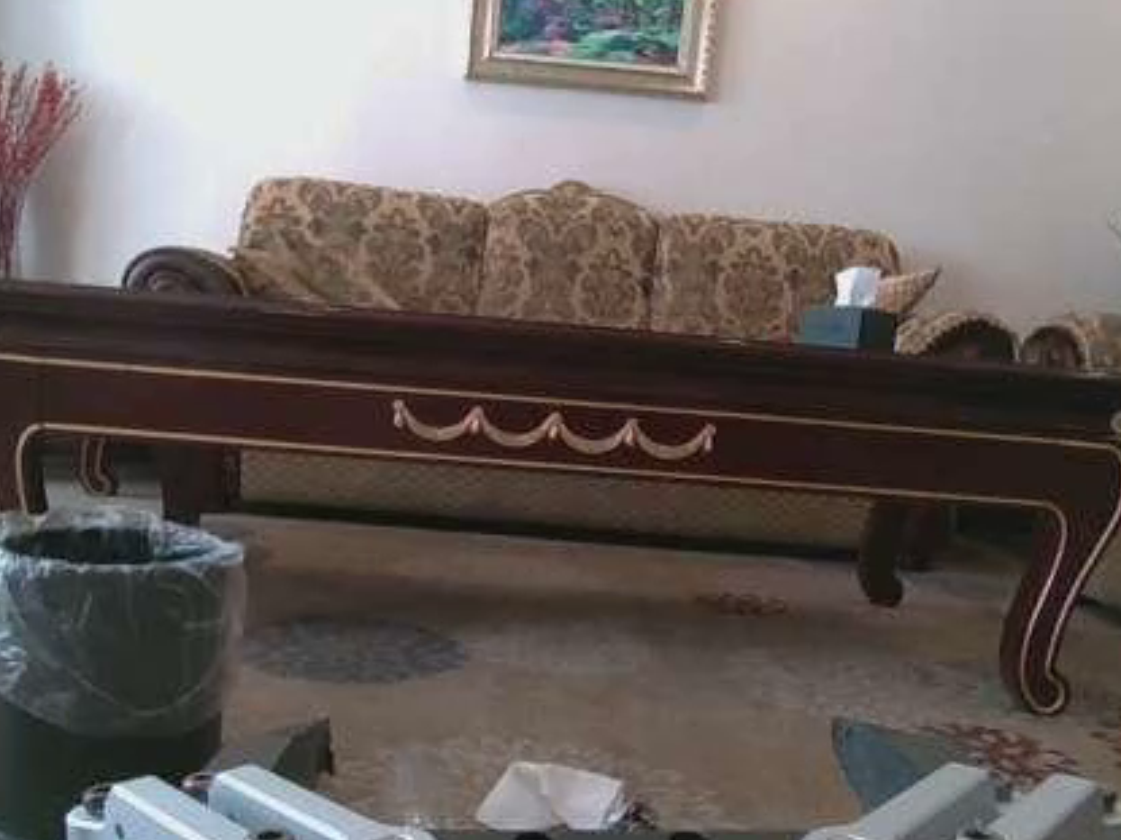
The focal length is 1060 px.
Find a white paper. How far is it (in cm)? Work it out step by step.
Pixel: (536, 798)
Edges: (487, 796), (622, 796)
Apparent span = 622 - 487 = 135 px
Real span ≈ 13.3 cm
Depth = focal length * real span / apparent span = 1060 * 13.3 / 135 = 104.4 cm
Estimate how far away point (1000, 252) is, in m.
3.48
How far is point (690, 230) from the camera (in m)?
3.21
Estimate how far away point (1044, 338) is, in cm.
247.5
